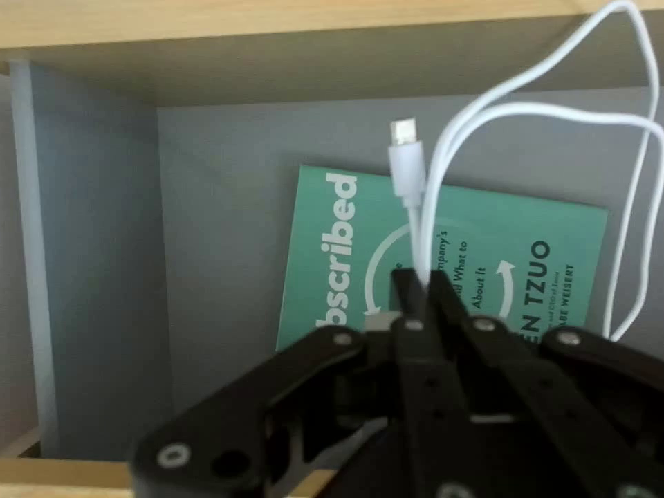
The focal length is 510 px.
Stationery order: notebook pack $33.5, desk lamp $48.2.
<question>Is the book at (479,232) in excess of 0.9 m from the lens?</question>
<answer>no</answer>
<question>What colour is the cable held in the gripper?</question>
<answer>White</answer>
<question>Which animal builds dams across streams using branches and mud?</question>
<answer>Beavers build dams across streams using branches and mud.</answer>
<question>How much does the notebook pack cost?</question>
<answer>The notebook pack costs $33.5.</answer>
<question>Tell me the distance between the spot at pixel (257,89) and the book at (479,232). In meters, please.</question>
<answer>It comes to 0.192 m.</answer>
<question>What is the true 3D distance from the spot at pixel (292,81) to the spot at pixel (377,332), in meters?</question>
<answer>0.238 m or so.</answer>
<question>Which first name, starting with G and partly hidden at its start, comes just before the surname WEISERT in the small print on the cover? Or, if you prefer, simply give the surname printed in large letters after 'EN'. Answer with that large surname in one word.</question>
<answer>Tzuo</answer>
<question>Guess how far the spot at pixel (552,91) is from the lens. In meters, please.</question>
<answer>It's roughly 0.381 m from the lens.</answer>
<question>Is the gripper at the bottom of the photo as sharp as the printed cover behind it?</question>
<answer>No, the gripper looks softer and blurrier than the printed cover.</answer>
